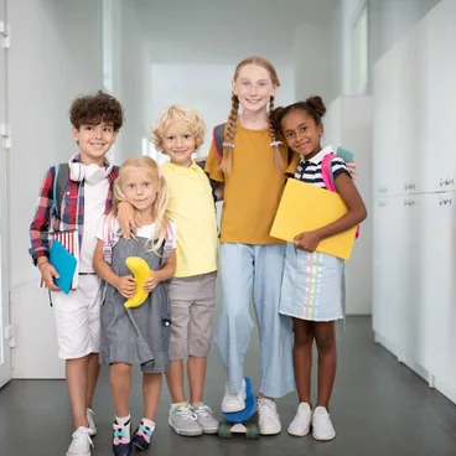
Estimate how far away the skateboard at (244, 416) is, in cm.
244.1
